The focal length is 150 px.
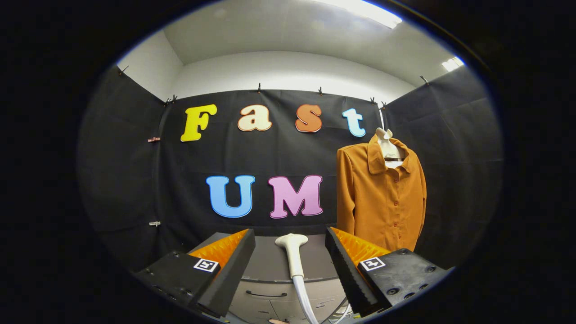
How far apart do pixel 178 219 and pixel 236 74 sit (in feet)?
4.757

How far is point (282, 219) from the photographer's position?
88.7cm

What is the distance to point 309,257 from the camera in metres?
0.374

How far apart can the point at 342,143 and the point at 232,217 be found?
3.123ft

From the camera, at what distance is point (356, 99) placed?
1.117m

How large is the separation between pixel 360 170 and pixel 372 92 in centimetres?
137.6

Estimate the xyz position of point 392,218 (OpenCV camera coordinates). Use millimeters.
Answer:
(361, 209, 406)

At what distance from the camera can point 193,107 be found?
86.3cm

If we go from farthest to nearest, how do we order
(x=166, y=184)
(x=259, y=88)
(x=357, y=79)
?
(x=357, y=79) → (x=259, y=88) → (x=166, y=184)

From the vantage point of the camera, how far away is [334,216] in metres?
0.938

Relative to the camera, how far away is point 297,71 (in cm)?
109.9

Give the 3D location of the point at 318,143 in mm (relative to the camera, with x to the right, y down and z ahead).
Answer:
(187, -195, 991)

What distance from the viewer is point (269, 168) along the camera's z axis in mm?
922

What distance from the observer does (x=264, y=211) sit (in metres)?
0.879

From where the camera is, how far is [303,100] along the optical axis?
102.0cm

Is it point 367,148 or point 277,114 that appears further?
point 277,114

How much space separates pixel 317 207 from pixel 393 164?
608mm

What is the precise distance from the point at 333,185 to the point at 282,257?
27.12 inches

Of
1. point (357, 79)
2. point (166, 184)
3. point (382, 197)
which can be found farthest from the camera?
point (357, 79)

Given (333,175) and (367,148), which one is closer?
(367,148)

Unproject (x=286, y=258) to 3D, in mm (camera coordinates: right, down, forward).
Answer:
(-14, 326, 382)

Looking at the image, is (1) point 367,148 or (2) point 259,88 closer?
(1) point 367,148

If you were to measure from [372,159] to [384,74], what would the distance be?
199.7 centimetres
